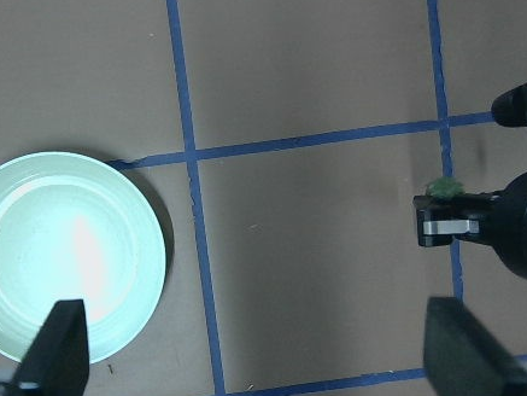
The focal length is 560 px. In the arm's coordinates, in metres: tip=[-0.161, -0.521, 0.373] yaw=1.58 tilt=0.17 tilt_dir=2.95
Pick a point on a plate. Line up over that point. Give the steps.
Plate: at (53, 227)
Where the gripper would land: (224, 198)
Error right in the image: about -0.158 m
Error up in the image: about -0.025 m
Image right, in the arm's axes = (cos(yaw), sin(yaw)) = (cos(1.58), sin(1.58)) = (-0.009, 1.000)
Image up, in the arm's axes = (-sin(yaw), cos(yaw)) = (-1.000, -0.009)
Move = error right * image right + error up * image up = -0.158 * (-0.009, 1.000) + (-0.025) * (-1.000, -0.009) = (0.026, -0.158) m
New position = tip + move = (-0.161, -0.521) + (0.026, -0.158) = (-0.135, -0.679) m
Distance to move = sqrt(0.026^2 + (-0.158)^2) = 0.160 m
Already lined up (within 0.02 m)? 0.160 >= 0.02, so no
